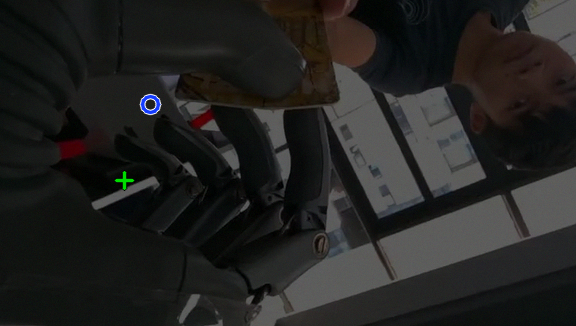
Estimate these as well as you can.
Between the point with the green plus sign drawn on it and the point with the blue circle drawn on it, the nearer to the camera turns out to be the point with the green plus sign drawn on it.
